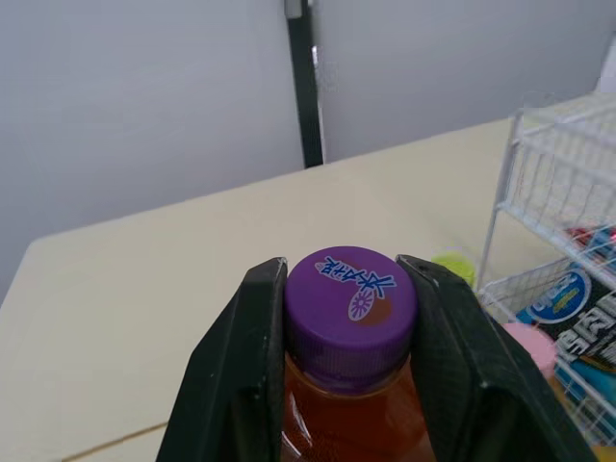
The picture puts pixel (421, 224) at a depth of 50.8 cm.
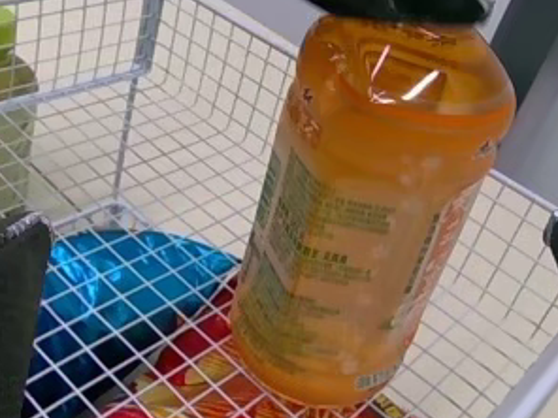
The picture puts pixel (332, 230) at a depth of 21.7 cm.
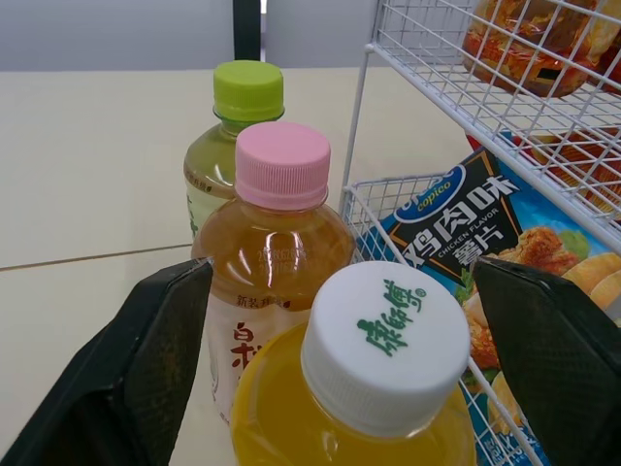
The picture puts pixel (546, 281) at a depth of 7.5 cm.
